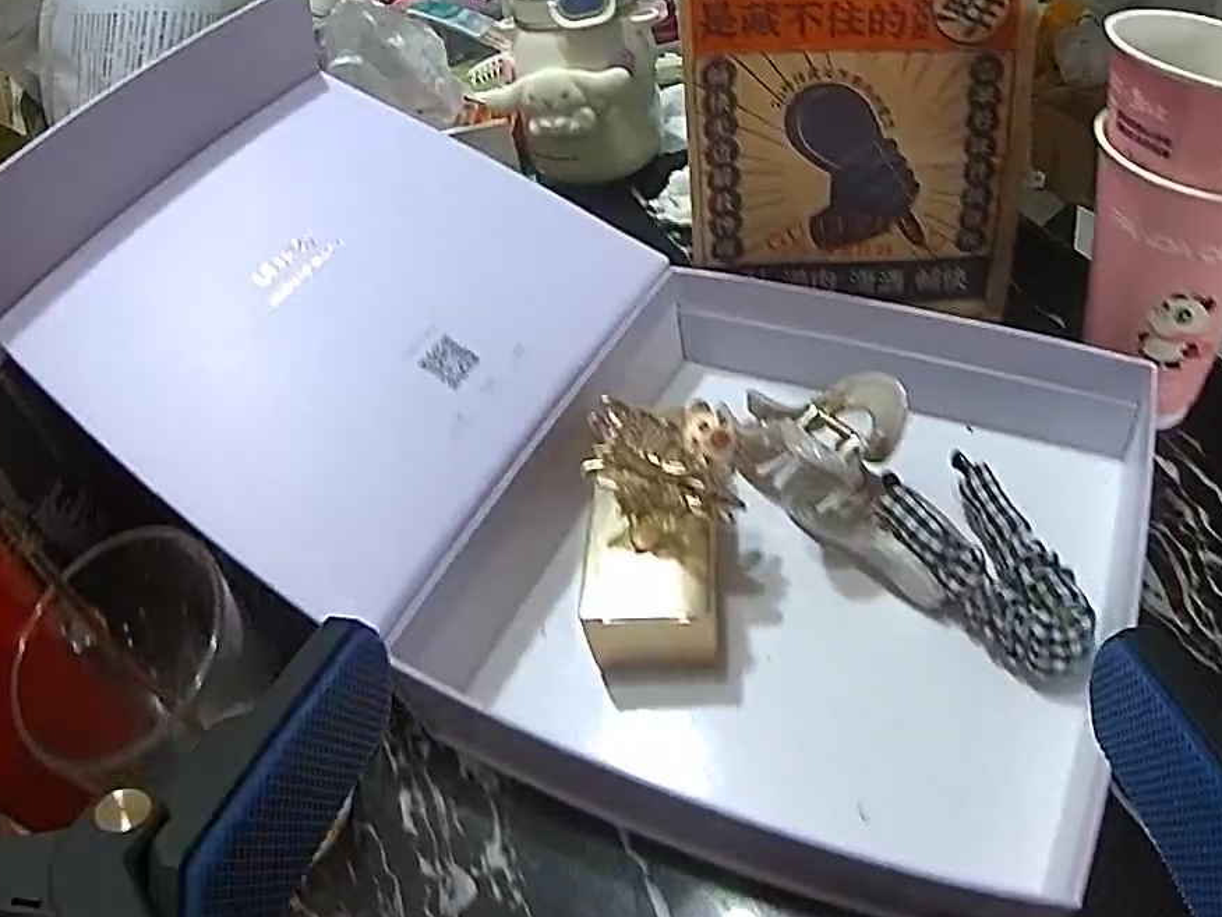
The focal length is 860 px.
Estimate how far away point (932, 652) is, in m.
0.294
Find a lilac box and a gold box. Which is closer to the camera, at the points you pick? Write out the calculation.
Lilac box: at (336, 332), depth ≈ 30.8 cm
Gold box: at (647, 609), depth ≈ 27.5 cm
Comparison: 27.5 < 30.8
Closer: gold box
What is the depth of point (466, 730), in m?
0.256
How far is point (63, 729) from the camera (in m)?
0.190
